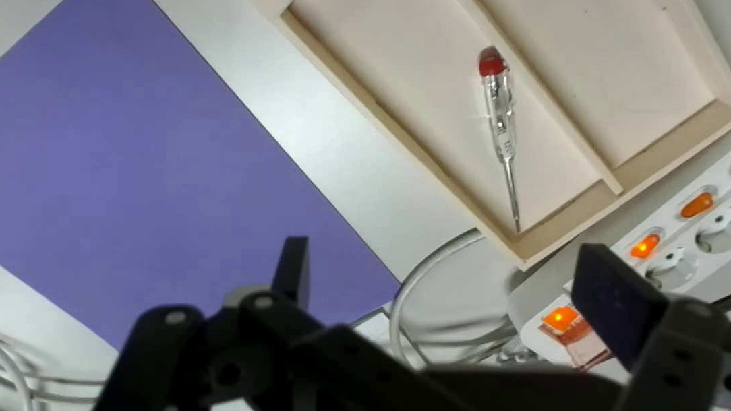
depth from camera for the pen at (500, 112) 33.1 centimetres.
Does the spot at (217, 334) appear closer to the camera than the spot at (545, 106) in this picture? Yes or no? Yes.
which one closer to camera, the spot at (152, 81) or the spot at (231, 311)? The spot at (231, 311).
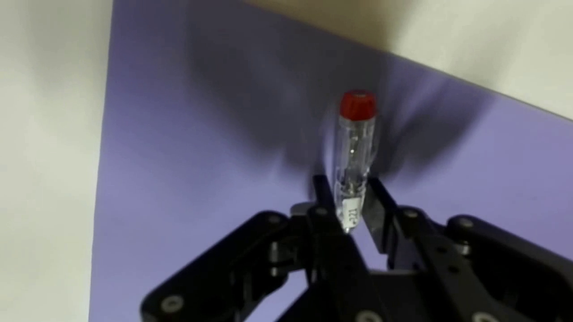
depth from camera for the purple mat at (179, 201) 18.6 centimetres.
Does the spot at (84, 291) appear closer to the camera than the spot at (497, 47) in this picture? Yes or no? No.
